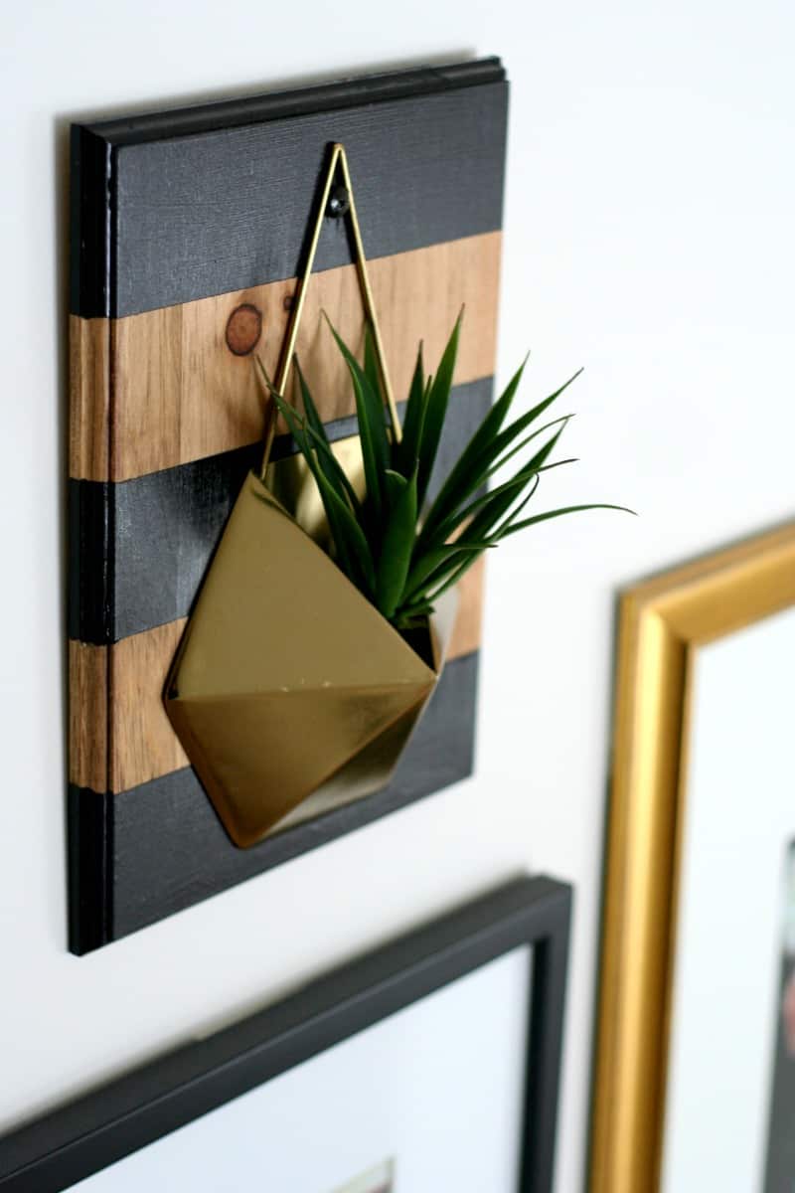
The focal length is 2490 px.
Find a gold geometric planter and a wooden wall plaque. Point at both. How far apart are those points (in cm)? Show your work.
Gold geometric planter: at (293, 678), depth: about 86.7 cm
Wooden wall plaque: at (204, 417), depth: about 84.7 cm
Gap in the image plane: about 9.4 cm
Depth gap = 86.7 - 84.7 = 2.0 cm
Total distance = sqrt(gap in the image plane^2 + depth gap^2) = sqrt(9.4^2 + 2.0^2) = 9.6 cm
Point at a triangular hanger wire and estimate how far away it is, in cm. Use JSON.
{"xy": [300, 296], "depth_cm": 86.3}
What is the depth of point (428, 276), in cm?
91.7
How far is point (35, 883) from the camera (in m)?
0.863
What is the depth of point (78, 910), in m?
0.871
